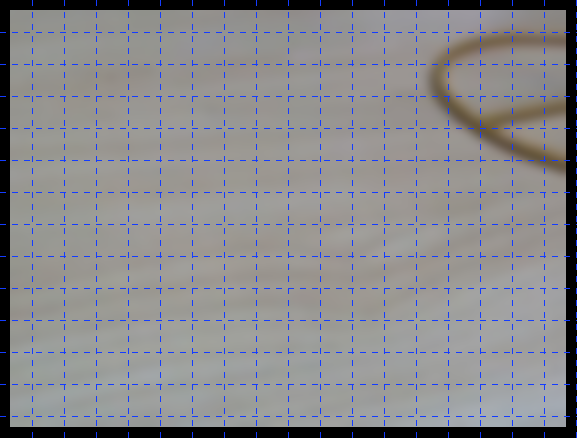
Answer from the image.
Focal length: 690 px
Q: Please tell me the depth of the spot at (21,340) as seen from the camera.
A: Its depth is about 18.7 cm.
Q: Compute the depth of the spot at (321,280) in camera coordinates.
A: I'd say 21.7 cm.
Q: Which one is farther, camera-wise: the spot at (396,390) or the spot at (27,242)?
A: The spot at (27,242) sits farther back.
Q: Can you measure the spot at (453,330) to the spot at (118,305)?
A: Somewhere around 9.7 cm.
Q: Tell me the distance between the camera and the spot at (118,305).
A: Looks like 20.1 cm.
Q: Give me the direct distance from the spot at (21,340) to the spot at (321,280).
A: They're about 9.0 cm apart.
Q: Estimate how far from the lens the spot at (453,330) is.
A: Depth: 20.4 cm.
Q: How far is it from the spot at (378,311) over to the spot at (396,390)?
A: The distance is about 2.9 cm.
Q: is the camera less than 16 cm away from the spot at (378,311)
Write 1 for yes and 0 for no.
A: 0
